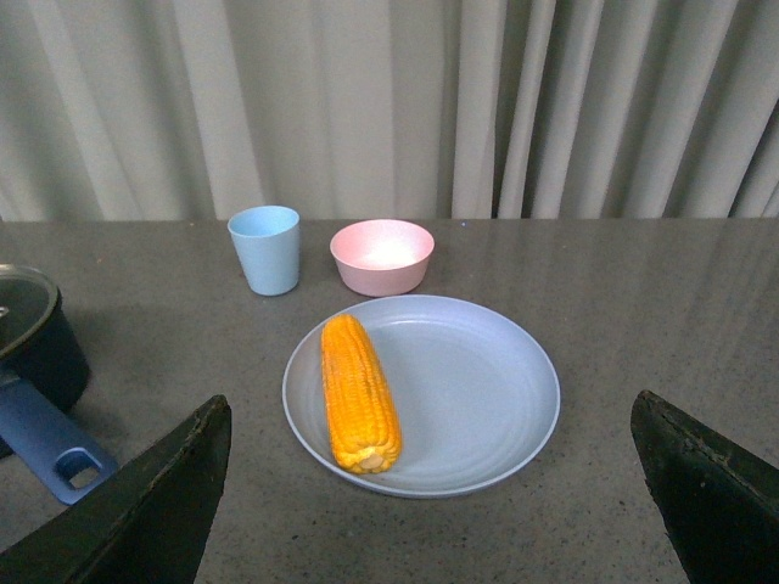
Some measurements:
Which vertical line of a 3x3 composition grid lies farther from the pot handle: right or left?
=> Right.
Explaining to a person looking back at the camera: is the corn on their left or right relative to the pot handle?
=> Left.
